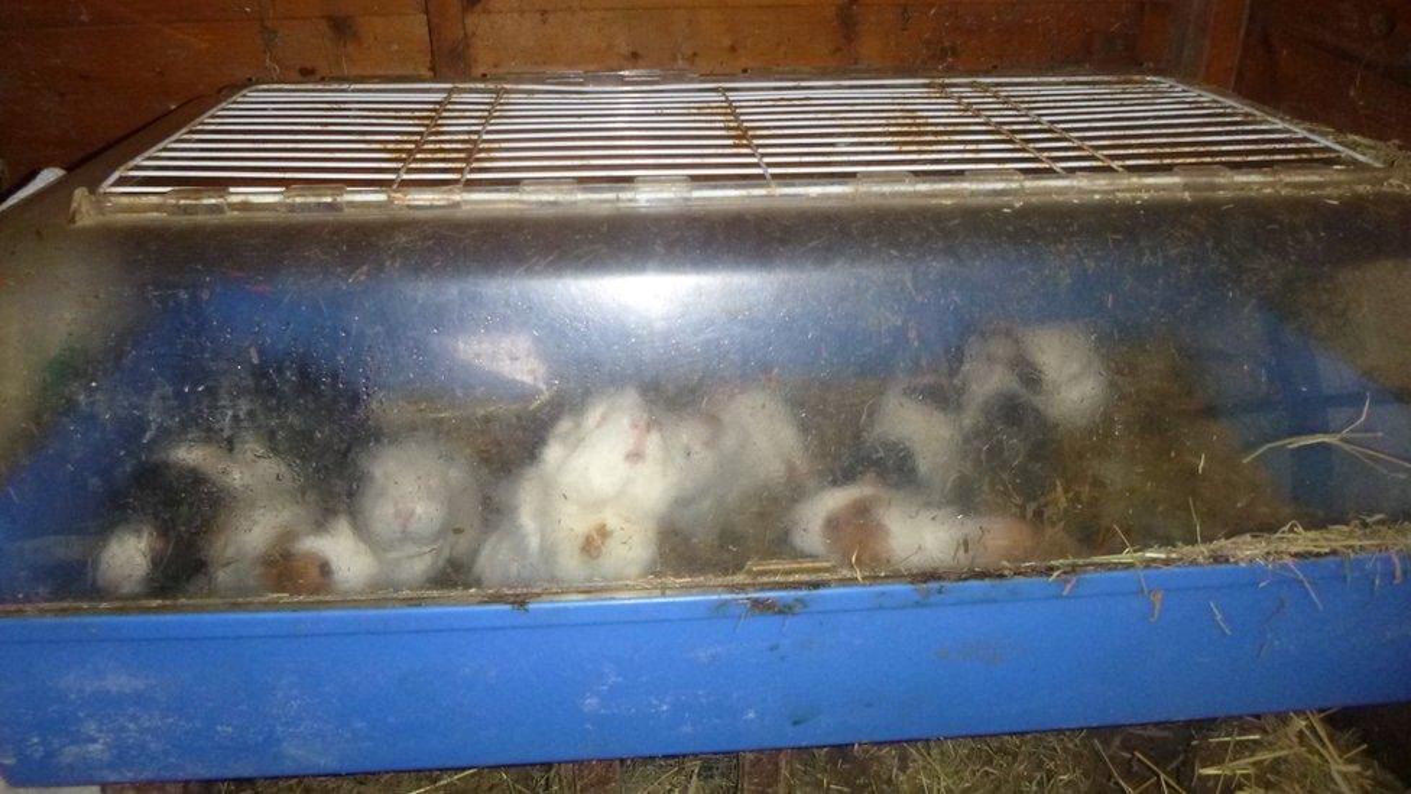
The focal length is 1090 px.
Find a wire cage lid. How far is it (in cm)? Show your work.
Position in the image: (697, 138)
Edges: (107, 181), (1374, 164)
Apparent size = √((1374 - 107)² + (181 - 164)²) = 1267 px
True size ≈ 83.6 cm
Depth = focal length × true size / apparent size = 1090 × 83.6 / 1267 = 71.9 cm
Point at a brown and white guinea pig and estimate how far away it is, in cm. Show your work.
Position in the image: (905, 532)
Edges: (792, 521), (1038, 547)
Apparent size = √((1038 - 792)² + (547 - 521)²) = 247 px
True size ≈ 14.2 cm
Depth = focal length × true size / apparent size = 1090 × 14.2 / 247 = 62.7 cm
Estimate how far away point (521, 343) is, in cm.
61.0
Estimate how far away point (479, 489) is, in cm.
61.9
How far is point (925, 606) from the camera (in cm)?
59.5
